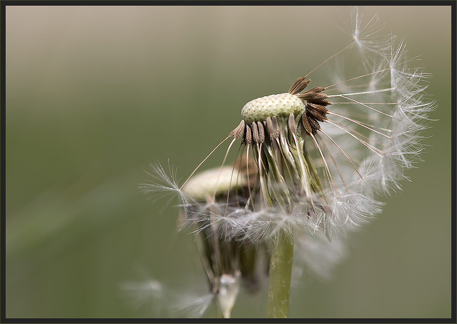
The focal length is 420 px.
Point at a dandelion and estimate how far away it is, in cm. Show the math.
Pixel: (311, 159)
Edge pixels: (206, 266), (417, 58)
Size in the image = √((417 − 206)² + (266 − 58)²) = 296 px
Physical size ≈ 5.6 cm
Depth = focal length × physical size ÷ size in the image = 420 × 5.6 ÷ 296 = 7.9 cm
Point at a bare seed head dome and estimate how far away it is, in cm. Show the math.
Pixel: (272, 107)
Edge pixels: (241, 113), (302, 101)
Size in the image = √((302 − 241)² + (113 − 101)²) = 62 px
Physical size ≈ 1.1 cm
Depth = focal length × physical size ÷ size in the image = 420 × 1.1 ÷ 62 = 7.5 cm
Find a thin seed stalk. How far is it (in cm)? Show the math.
Pixel: (280, 277)
Edge pixels: (276, 317), (284, 230)
Size in the image = √((284 − 276)² + (317 − 230)²) = 87 px
Physical size ≈ 1.5 cm
Depth = focal length × physical size ÷ size in the image = 420 × 1.5 ÷ 87 = 7.2 cm
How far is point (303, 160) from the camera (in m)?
0.072
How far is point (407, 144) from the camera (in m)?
0.079
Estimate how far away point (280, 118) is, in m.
0.071
